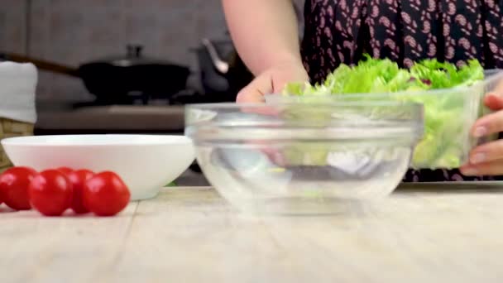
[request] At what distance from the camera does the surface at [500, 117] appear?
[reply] approximately 119.0 cm
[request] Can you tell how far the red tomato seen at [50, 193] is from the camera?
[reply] approximately 99.0 cm
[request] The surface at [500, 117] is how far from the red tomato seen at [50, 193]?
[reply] approximately 47.4 cm
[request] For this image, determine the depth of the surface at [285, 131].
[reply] approximately 97.1 cm
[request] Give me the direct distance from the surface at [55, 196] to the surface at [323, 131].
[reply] approximately 23.5 cm
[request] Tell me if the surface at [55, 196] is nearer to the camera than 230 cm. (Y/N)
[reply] Y
